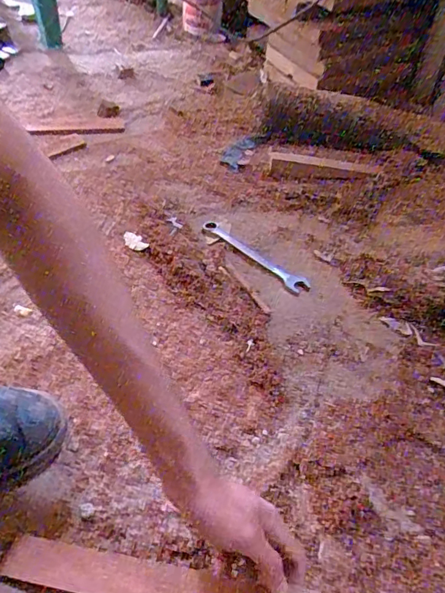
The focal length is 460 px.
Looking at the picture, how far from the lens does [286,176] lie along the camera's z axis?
80.8 cm

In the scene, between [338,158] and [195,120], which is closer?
[338,158]

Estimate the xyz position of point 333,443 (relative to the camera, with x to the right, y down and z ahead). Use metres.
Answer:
(0.123, 0.163, 0.512)

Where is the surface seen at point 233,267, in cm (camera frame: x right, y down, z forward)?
(1.6, -4.3, 67.4)

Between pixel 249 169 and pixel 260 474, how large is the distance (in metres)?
0.535

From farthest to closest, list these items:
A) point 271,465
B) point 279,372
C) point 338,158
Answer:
point 338,158 > point 279,372 > point 271,465

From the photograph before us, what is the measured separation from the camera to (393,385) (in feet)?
1.883

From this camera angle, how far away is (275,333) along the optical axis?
606 mm

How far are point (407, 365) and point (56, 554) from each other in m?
0.450

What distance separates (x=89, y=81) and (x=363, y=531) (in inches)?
38.67

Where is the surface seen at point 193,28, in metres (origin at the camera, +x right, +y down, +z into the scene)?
(-0.071, -0.671, 1.152)

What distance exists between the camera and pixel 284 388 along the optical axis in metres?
0.558

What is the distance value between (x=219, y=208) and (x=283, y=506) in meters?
0.466

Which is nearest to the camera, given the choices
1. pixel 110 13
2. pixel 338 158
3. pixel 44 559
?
pixel 44 559

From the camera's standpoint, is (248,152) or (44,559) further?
(248,152)

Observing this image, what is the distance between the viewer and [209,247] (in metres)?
0.705

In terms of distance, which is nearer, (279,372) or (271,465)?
(271,465)

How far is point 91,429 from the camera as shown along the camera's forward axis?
0.512 m

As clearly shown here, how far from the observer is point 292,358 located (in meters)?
0.588

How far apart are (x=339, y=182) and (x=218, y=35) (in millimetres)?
565

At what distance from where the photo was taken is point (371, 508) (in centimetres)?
46.9

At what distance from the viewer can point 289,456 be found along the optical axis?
0.502 metres

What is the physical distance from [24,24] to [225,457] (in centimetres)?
116.0
